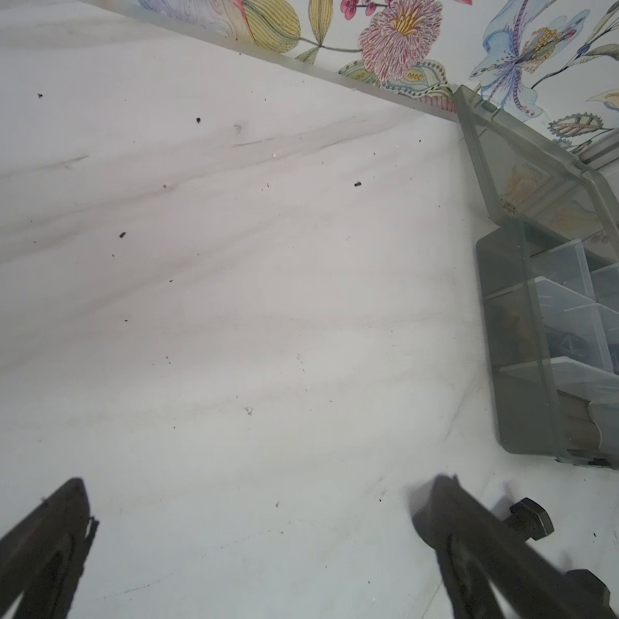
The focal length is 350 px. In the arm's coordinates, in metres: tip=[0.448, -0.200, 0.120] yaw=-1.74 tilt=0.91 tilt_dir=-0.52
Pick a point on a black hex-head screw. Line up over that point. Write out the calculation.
Black hex-head screw: at (528, 521)
Where the gripper would land: (179, 471)
Offset right in the picture ≈ 0.250 m
Offset up in the picture ≈ -0.036 m
Picture right, in the arm's axes = (cos(yaw), sin(yaw)) = (cos(-1.74), sin(-1.74)) = (-0.168, -0.986)
Picture up, in the arm's axes = (-sin(yaw), cos(yaw)) = (0.986, -0.168)
Move = offset right * picture right + offset up * picture up = 0.250 * (-0.168, -0.986) + (-0.036) * (0.986, -0.168) = (-0.077, -0.240) m
Target = tip + move = (0.448, -0.200) + (-0.077, -0.240) = (0.371, -0.440) m
Length of the move = sqrt((-0.077)^2 + (-0.240)^2) = 0.252 m
Lined up to begin with (within 0.02 m)? 0.252 >= 0.02, so no
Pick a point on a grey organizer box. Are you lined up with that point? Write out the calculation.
Grey organizer box: at (604, 392)
Where the gripper would land: (179, 471)
Offset right in the picture ≈ 0.369 m
Offset up in the picture ≈ 0.053 m
Picture right, in the arm's axes = (cos(yaw), sin(yaw)) = (cos(-1.74), sin(-1.74)) = (-0.168, -0.986)
Picture up, in the arm's axes = (-sin(yaw), cos(yaw)) = (0.986, -0.168)
Move = offset right * picture right + offset up * picture up = 0.369 * (-0.168, -0.986) + 0.053 * (0.986, -0.168) = (-0.010, -0.373) m
Target = tip + move = (0.448, -0.200) + (-0.010, -0.373) = (0.438, -0.573) m
Length of the move = sqrt((-0.010)^2 + (-0.373)^2) = 0.373 m
Lined up (within 0.02 m)? 0.373 >= 0.02, so no
